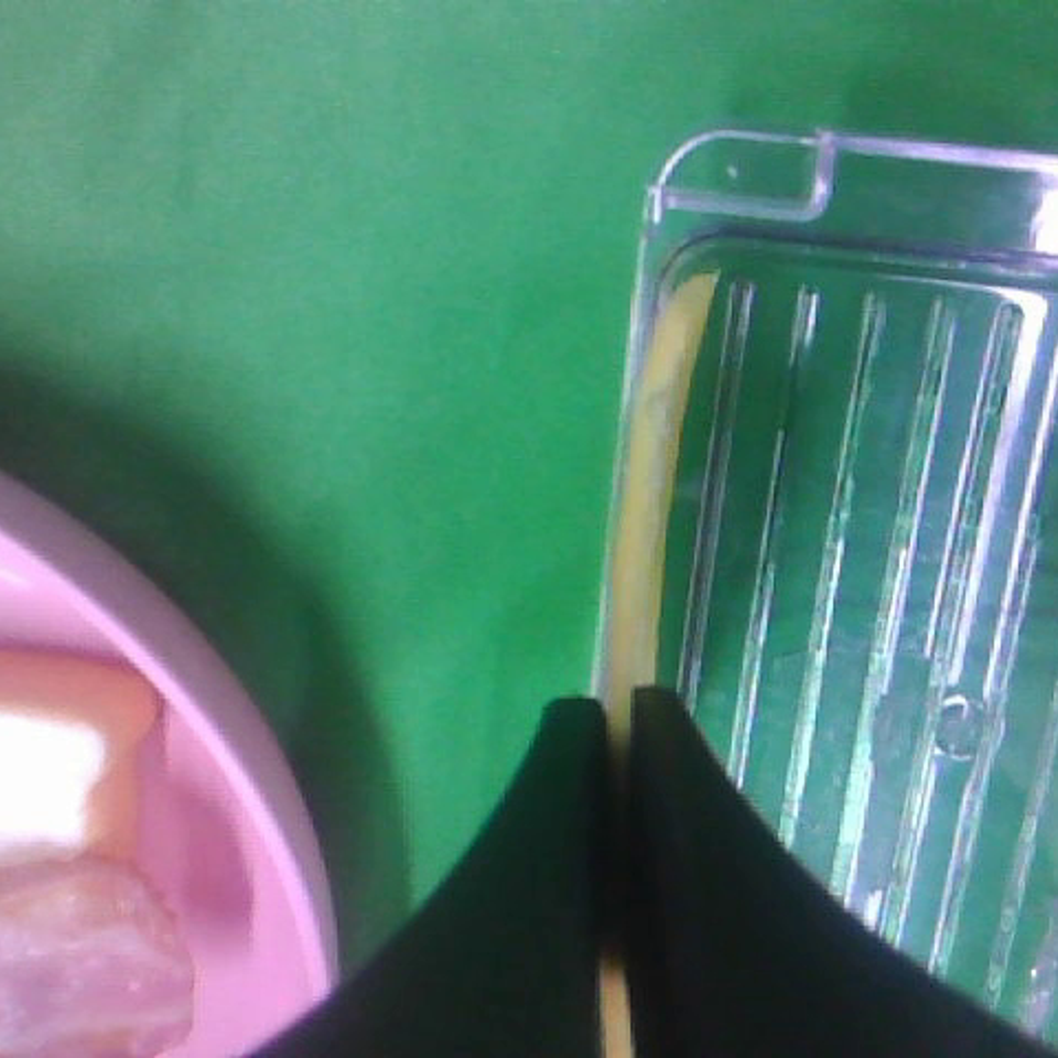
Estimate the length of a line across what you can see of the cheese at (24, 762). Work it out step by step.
Physical size: about 3.5 cm
Opposite edges: (24, 651), (24, 860)
Apparent size = 860 - 651 = 209 px
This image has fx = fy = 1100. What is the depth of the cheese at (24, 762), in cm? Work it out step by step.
Depth = focal length * physical size / apparent size = 1100 * 3.5 / 209 = 18.4 cm
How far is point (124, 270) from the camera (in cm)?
18.8
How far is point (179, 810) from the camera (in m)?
0.210
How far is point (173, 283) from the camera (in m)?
0.189
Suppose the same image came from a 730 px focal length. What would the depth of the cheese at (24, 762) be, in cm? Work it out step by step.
Depth = focal length * physical size / apparent size = 730 * 3.5 / 209 = 12.2 cm
